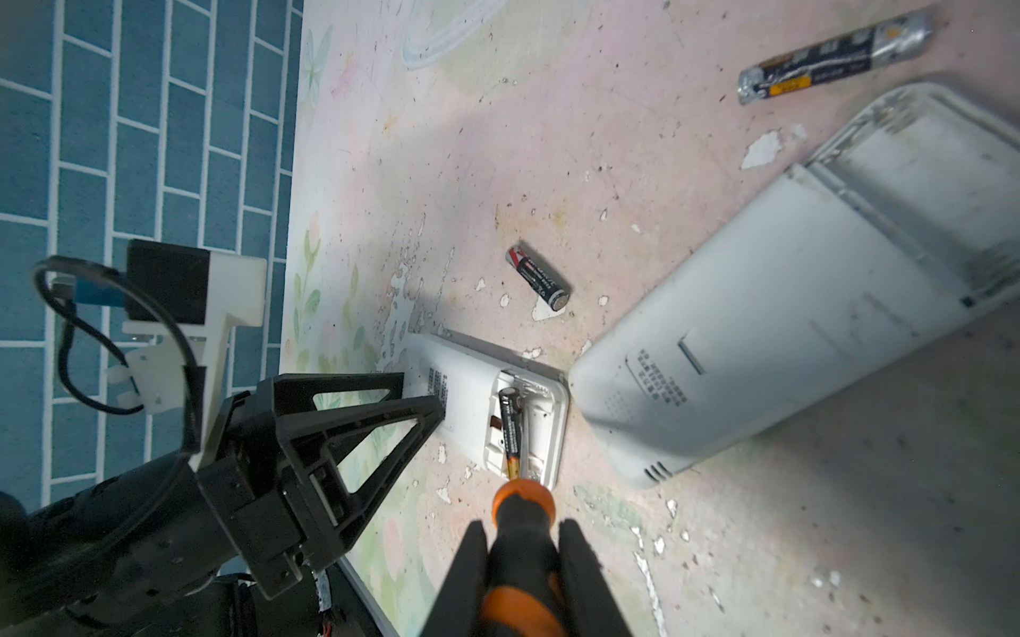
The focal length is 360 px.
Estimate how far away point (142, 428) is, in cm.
46.9
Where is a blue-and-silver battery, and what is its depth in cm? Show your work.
Position in the image: (887, 43)
Endpoints: (830, 39), (843, 77)
Size in pixels = sqrt((843 - 830)**2 + (77 - 39)**2) = 40 px
Physical size ~ 1.1 cm
Distance = focal length * physical size / size in pixels = 360 * 1.1 / 40 = 9.9 cm
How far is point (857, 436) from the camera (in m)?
0.10
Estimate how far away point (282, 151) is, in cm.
54.2
